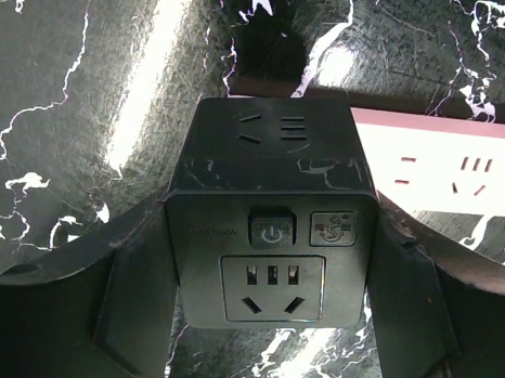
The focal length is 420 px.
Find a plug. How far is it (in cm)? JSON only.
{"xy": [271, 204], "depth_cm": 11.3}
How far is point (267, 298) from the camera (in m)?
0.128
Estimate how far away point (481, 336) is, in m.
0.060
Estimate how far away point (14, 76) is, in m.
0.201
